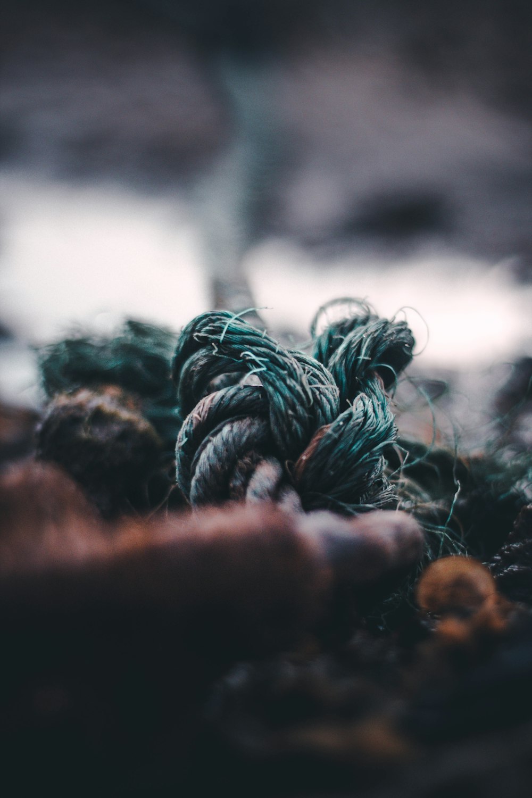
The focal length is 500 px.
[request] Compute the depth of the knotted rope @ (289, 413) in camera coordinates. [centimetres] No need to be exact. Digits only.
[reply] 17
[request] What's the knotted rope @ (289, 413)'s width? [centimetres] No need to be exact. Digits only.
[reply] 8
